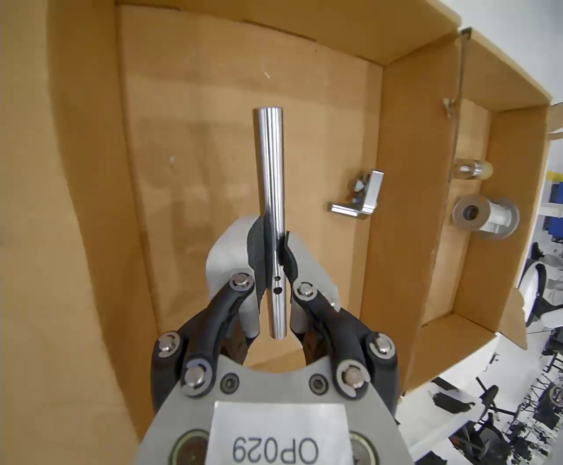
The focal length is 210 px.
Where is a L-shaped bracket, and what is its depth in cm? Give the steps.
Pixel: (357, 201)
Opposite edges: (353, 189), (373, 212)
Size in pixels = sqrt((373 - 353)**2 + (212 - 189)**2) = 30 px
Physical size ~ 2.7 cm
Depth = focal length * physical size / size in pixels = 210 * 2.7 / 30 = 18.9 cm
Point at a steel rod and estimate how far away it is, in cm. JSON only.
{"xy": [270, 167], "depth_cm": 10.5}
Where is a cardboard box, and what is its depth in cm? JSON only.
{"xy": [87, 220], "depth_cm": 7.4}
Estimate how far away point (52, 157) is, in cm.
6.2
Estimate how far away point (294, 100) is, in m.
0.150
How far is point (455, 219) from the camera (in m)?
0.263
